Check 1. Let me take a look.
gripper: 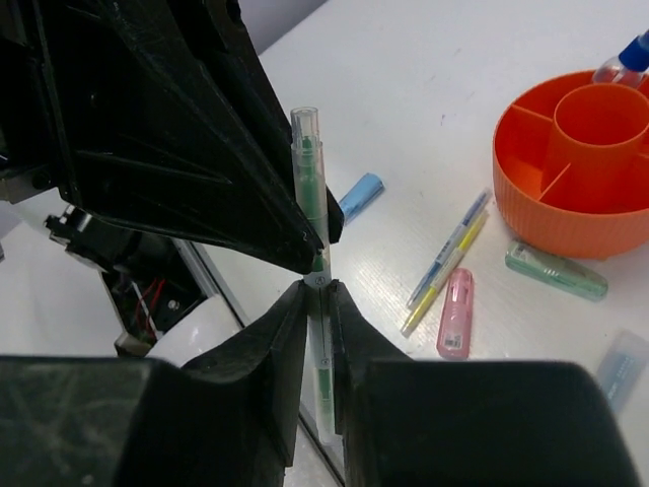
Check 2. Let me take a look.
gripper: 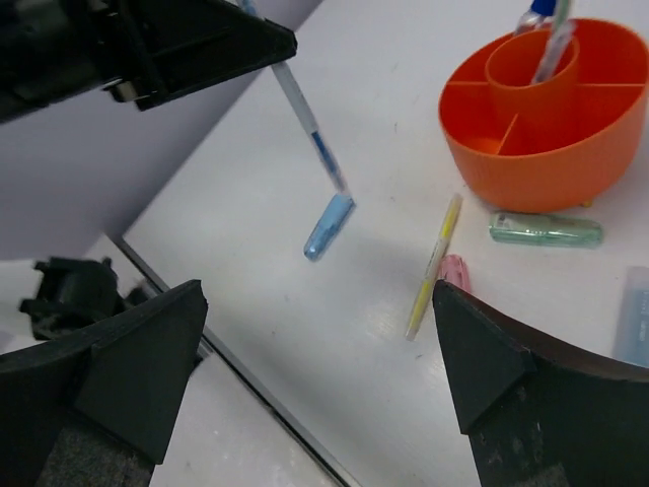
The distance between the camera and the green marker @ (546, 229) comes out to 33.0 centimeters.
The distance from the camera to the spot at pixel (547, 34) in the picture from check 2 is 29.3 centimeters.
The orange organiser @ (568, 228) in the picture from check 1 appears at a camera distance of 30.2 centimeters.
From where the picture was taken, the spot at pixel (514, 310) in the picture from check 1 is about 35.5 centimeters away.
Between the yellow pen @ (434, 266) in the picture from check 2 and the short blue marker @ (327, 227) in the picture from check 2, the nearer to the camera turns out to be the yellow pen.
